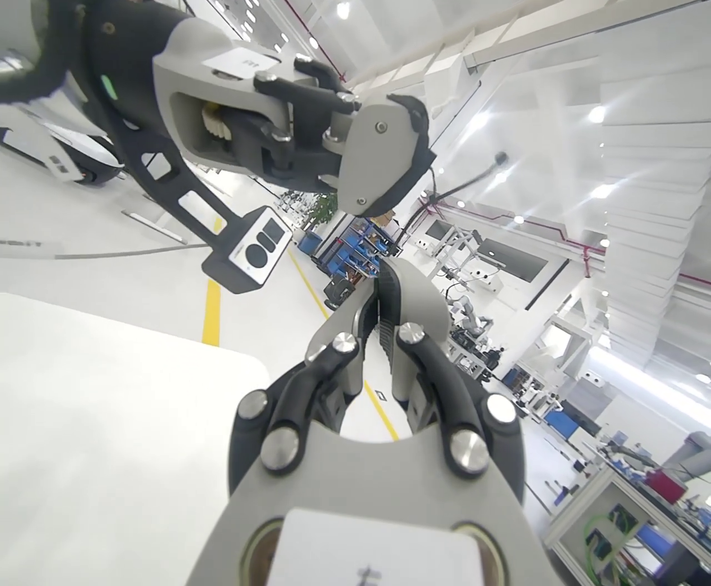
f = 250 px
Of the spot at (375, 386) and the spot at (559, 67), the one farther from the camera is the spot at (559, 67).
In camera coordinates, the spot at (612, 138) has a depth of 6.08 m.
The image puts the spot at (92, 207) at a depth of 1.84 m.
